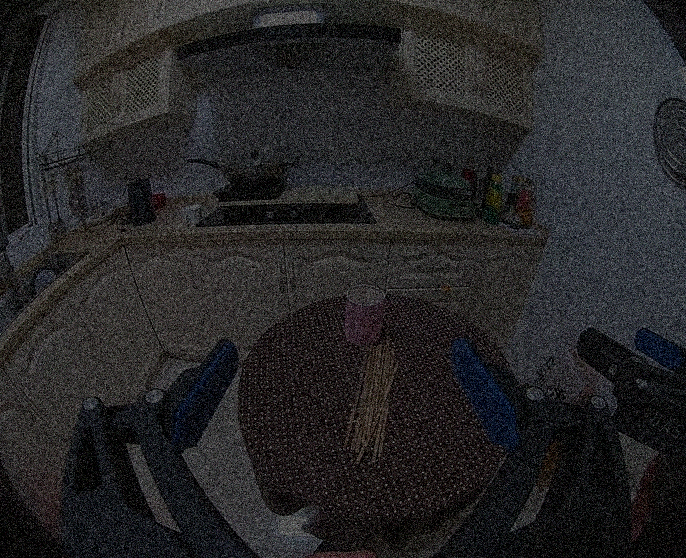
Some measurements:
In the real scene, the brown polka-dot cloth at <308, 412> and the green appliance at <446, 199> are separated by 1.002 m, point to point.
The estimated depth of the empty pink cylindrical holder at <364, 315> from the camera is 0.533 m.
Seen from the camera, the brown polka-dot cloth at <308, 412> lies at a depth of 0.411 m.
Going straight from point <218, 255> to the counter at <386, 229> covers 0.676 m.
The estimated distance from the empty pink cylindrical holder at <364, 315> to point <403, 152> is 1.171 m.
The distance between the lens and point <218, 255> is 0.997 m.
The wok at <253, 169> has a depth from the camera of 1.035 m.
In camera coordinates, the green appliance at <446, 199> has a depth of 1.080 m.
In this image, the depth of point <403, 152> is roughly 1.388 m.
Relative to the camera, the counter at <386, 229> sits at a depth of 0.991 m.
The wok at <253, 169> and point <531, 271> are 1.432 m apart.
